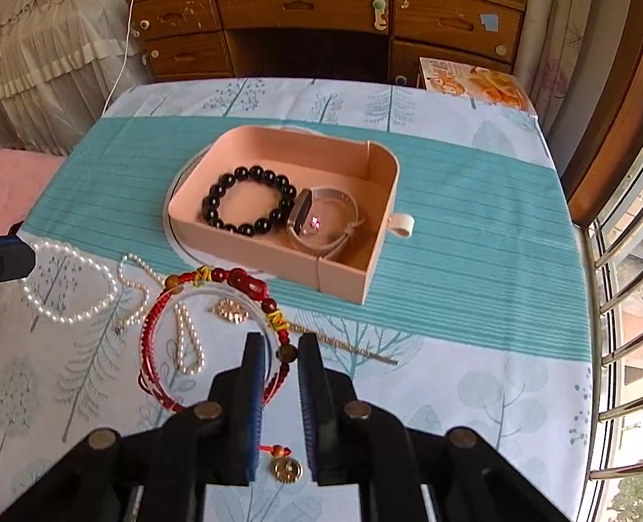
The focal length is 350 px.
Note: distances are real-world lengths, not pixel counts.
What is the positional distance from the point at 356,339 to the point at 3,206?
2.809 ft

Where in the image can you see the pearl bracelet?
(69, 287)

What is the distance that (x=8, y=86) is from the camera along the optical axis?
0.974 meters

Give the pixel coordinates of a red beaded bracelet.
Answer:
(165, 315)

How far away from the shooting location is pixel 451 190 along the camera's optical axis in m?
0.328

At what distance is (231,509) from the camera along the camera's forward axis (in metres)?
0.190

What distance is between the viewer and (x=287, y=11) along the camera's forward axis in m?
0.762

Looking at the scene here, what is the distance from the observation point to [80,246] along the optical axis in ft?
1.028

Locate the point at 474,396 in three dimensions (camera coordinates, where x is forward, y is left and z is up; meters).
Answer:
(0.226, -0.116, -0.100)

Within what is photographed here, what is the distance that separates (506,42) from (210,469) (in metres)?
0.984

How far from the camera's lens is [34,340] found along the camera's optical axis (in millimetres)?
254

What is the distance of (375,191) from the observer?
1.066 feet

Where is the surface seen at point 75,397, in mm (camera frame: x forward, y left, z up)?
(228, 210, -123)

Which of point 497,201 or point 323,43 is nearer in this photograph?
point 497,201

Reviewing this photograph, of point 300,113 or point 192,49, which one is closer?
point 300,113

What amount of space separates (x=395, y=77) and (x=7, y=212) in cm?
106.6

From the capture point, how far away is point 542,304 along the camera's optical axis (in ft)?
0.850

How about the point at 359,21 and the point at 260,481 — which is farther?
the point at 359,21

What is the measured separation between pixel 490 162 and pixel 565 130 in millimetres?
612
